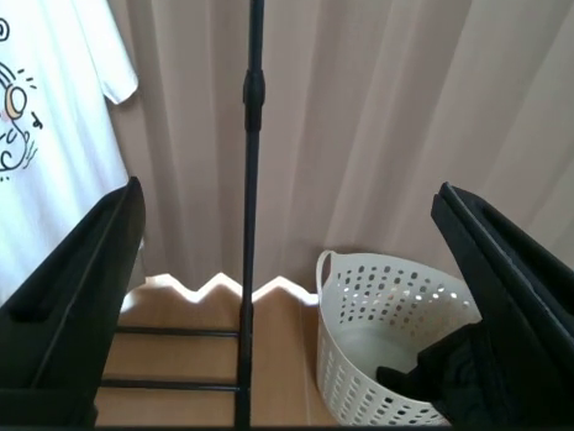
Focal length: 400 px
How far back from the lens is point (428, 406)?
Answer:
78.0 cm
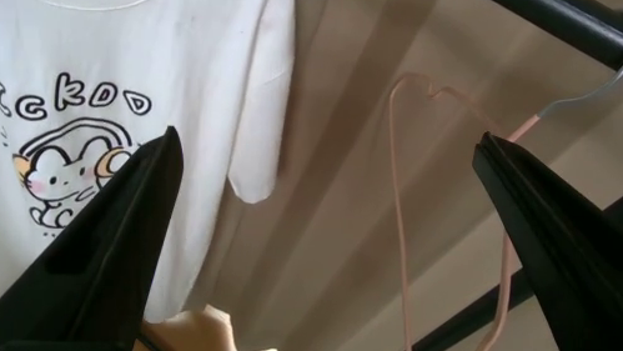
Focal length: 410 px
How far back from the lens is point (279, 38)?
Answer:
45.0 cm
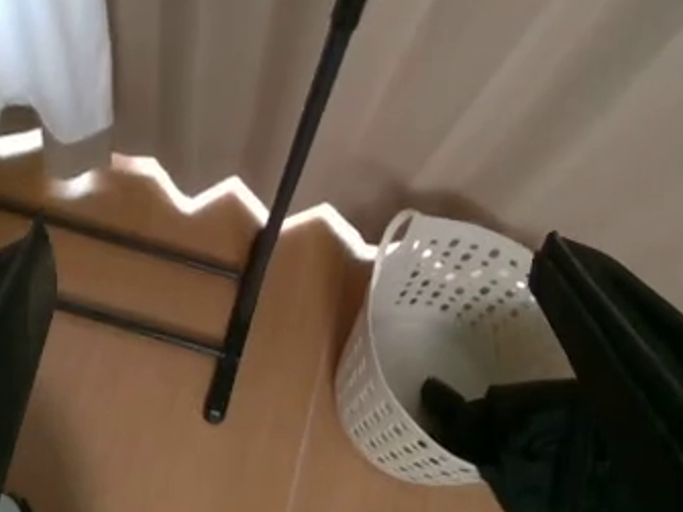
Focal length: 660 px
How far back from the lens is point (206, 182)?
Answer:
133.2 cm
